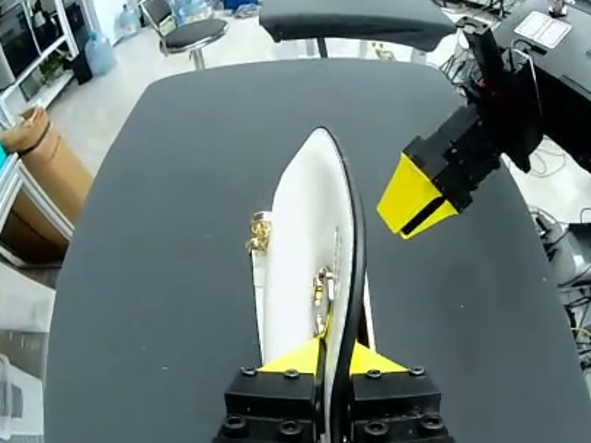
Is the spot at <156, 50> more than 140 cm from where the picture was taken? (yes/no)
yes
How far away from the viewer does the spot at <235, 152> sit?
Somewhere near 0.454 m.
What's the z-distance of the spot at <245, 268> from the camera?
0.342 m.
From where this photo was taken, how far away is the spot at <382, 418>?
The spot at <382, 418> sits about 0.068 m away.
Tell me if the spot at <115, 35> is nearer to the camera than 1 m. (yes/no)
no
